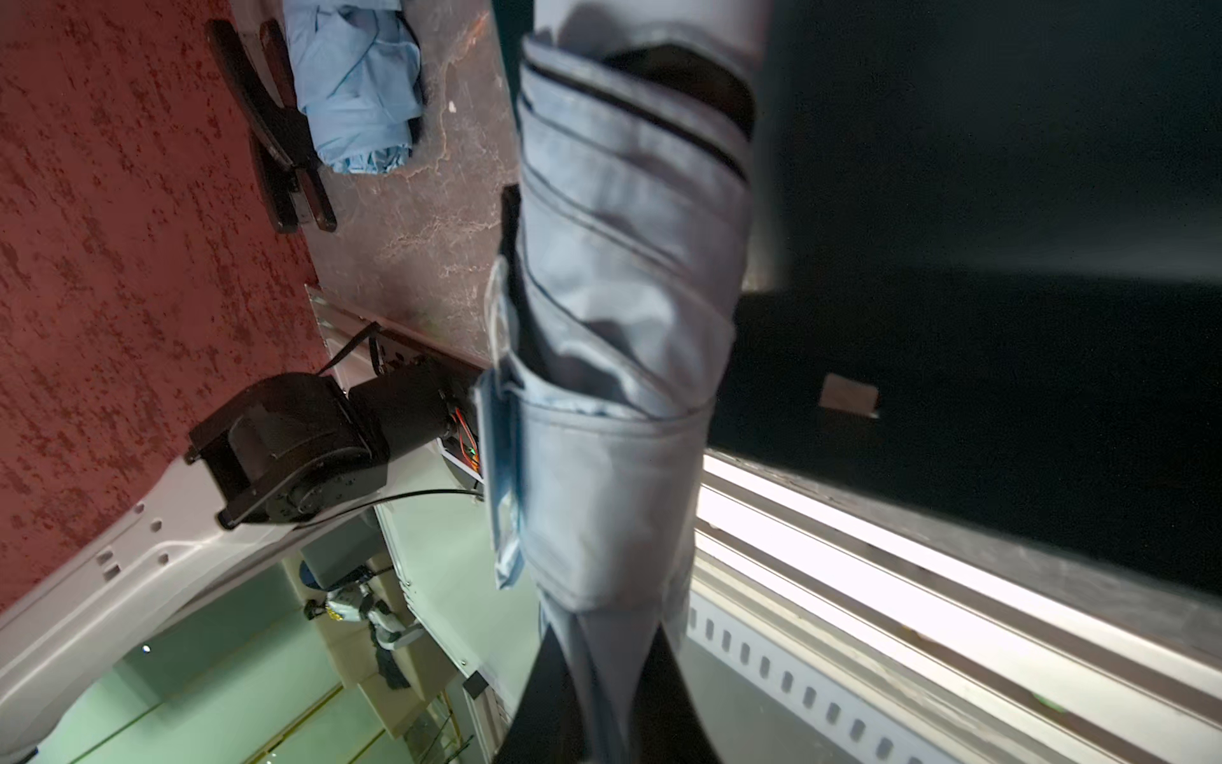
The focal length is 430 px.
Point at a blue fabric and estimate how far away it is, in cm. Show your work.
Position in the image: (354, 54)
Edge pixels: (295, 88), (417, 82)
Span in pixels = √((417 − 295)² + (88 − 82)²) = 122 px
Real span ≈ 6.5 cm
Depth = focal length × real span / span in pixels = 430 × 6.5 / 122 = 22.9 cm
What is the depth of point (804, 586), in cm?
20.0
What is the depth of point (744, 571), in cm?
22.0
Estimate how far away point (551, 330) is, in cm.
7.3
